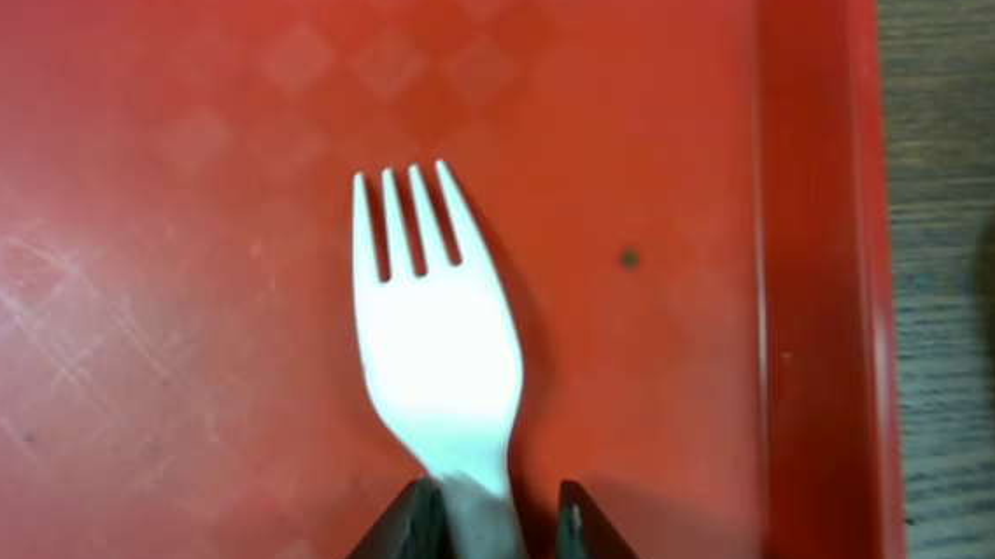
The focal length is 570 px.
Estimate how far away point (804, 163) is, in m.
0.104
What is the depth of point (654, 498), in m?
0.102
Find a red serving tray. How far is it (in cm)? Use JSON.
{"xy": [174, 467], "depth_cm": 9.9}
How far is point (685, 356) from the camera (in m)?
0.106
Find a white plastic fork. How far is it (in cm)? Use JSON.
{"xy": [435, 325], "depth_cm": 9.8}
